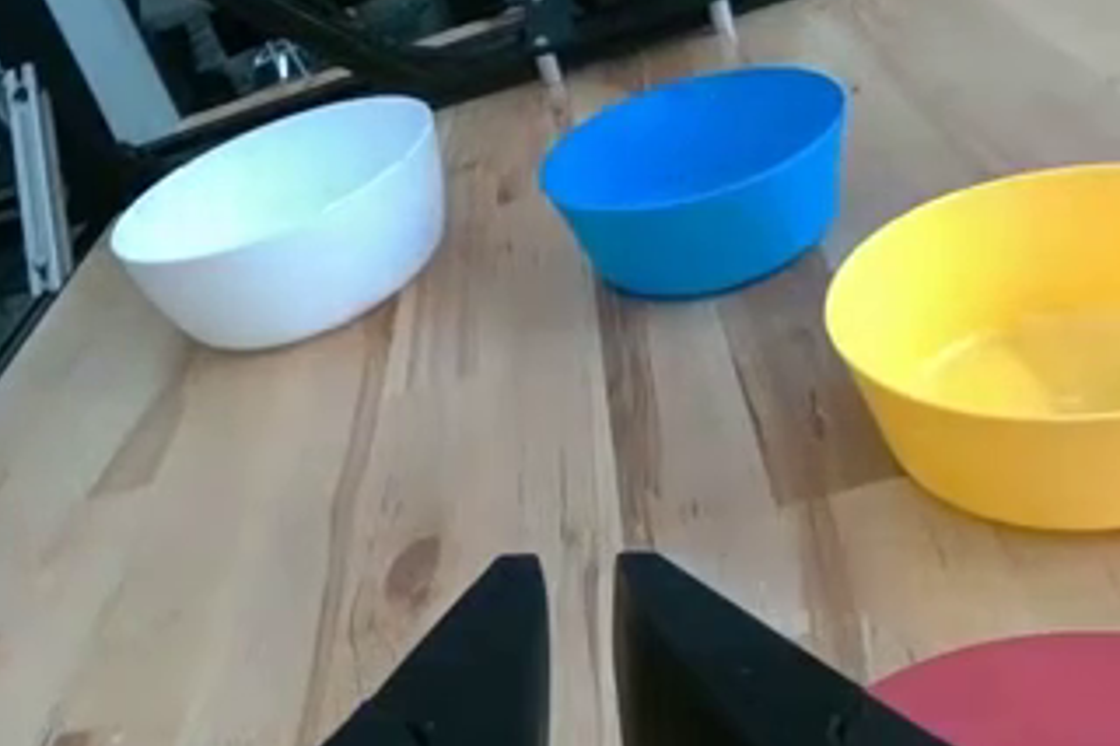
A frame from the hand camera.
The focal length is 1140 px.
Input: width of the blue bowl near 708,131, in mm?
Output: approximately 99 millimeters
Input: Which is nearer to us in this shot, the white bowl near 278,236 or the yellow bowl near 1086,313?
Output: the yellow bowl
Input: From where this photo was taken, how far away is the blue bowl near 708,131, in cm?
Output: approximately 48.0 centimeters
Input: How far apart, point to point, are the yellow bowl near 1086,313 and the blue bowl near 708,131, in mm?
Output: approximately 187 millimeters
